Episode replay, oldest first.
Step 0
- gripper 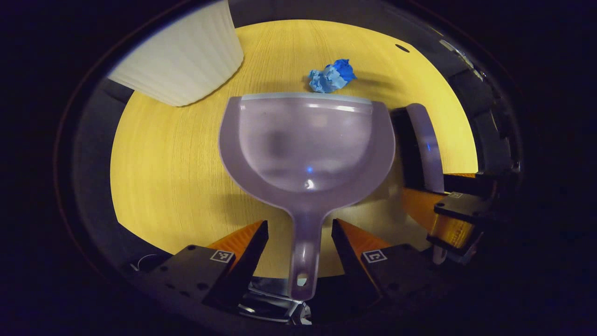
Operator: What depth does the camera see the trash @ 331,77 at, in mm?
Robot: approx. 159 mm
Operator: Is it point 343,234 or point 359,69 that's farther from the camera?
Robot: point 359,69
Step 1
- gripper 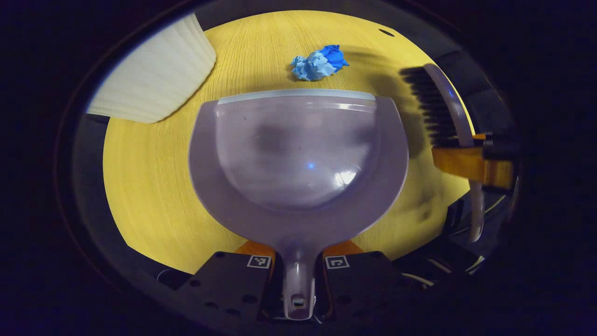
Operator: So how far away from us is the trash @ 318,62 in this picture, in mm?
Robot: approx. 122 mm
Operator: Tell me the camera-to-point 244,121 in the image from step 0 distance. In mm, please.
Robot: approx. 176 mm
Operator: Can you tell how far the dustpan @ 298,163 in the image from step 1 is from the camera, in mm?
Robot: approx. 157 mm
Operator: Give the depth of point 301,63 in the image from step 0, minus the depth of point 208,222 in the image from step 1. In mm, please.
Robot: 42 mm
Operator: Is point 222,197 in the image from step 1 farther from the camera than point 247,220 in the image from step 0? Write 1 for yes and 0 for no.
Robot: 0
